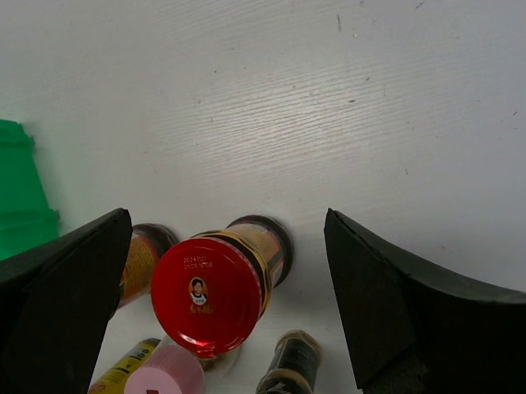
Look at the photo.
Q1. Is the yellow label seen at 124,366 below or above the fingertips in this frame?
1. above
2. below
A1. 2. below

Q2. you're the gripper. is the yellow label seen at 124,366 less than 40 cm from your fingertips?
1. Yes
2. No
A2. 1. Yes

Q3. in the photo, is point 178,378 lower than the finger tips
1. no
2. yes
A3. 2. yes

